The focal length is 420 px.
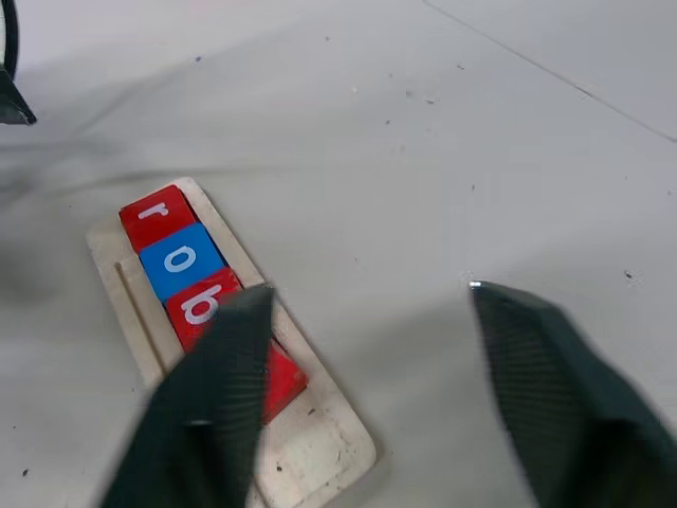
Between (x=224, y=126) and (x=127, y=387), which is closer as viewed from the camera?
(x=127, y=387)

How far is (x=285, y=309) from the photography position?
0.597 feet

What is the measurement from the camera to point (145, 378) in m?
0.17

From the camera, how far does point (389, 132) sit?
0.24m

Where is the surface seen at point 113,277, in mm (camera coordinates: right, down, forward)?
(-103, 11, 194)

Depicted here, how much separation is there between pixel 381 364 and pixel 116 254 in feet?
0.45

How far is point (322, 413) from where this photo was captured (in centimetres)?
15.3

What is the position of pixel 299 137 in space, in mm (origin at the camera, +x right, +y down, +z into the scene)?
(-19, -68, 242)

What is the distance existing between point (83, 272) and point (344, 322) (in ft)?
0.43

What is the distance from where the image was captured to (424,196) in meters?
0.21

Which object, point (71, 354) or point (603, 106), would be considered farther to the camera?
point (603, 106)

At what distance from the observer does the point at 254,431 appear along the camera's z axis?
8.2 cm

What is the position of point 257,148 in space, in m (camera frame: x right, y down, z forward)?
(-0.043, -0.060, 0.239)

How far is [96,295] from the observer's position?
194 millimetres

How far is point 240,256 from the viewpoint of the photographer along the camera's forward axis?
194mm

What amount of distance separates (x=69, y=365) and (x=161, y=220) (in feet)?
0.24

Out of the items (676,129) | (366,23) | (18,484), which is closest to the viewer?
(18,484)

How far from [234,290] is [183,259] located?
30 mm

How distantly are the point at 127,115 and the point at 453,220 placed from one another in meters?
0.22

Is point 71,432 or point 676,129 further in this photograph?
point 676,129

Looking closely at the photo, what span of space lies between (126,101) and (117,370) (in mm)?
191

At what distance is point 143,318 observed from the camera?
0.590ft

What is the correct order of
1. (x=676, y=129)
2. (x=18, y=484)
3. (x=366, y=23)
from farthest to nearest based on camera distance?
1. (x=366, y=23)
2. (x=676, y=129)
3. (x=18, y=484)
